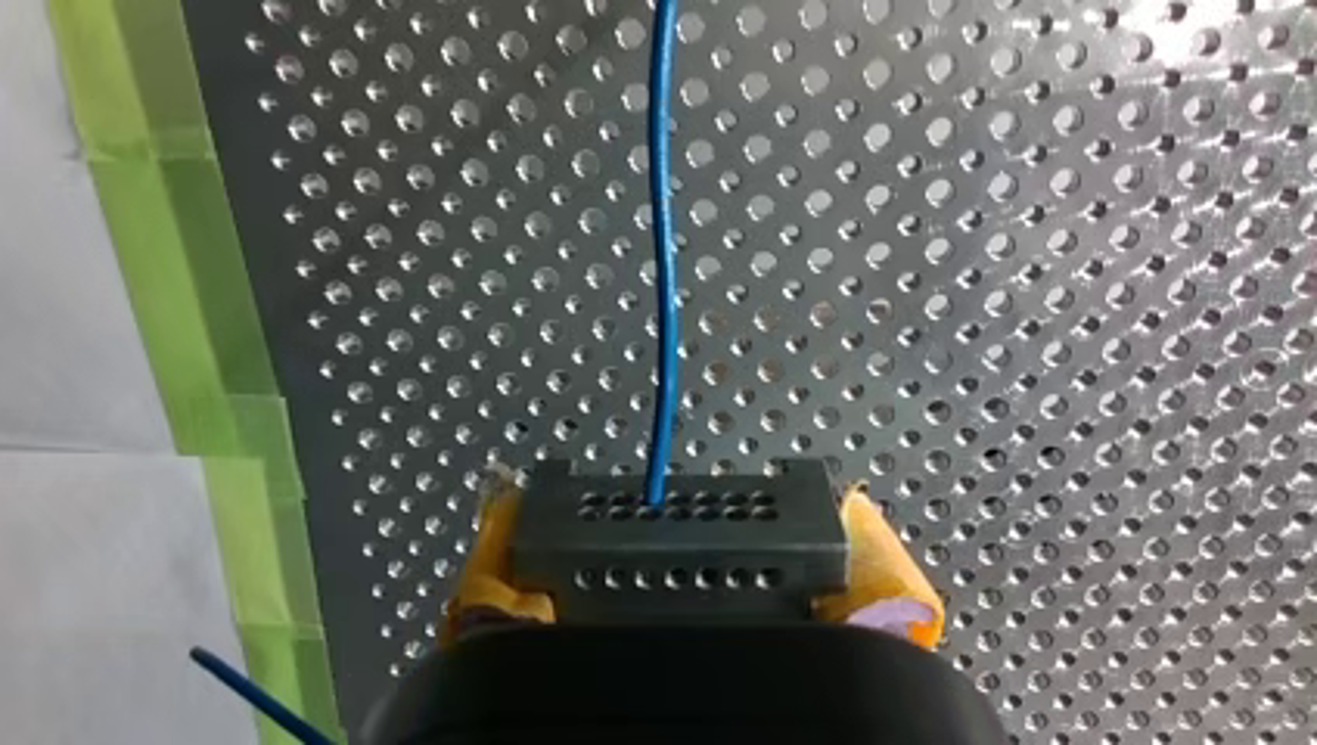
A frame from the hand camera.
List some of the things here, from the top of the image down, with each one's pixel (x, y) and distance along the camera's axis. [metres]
1. green masking tape: [128, 72]; 0.332 m
2. perforated metal sheet: [1039, 277]; 0.324 m
3. white paper sheet: [76, 374]; 0.378 m
4. white paper sheet: [110, 569]; 0.415 m

